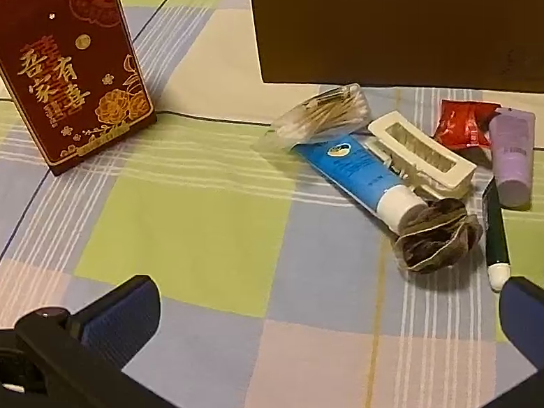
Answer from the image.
Q: Before the grasp: does the blue hand-cream tube fit within a 2 cm grip aperture?
A: Nope.
Q: Give an estimate of the distance between the blue hand-cream tube located at (341, 158) and the red sachet located at (462, 127). Use centimetres. Just the number.
A: 9.7
Q: At what distance from the camera does the red sachet located at (462, 127) appear in centimetres? Just the number.
A: 39.4
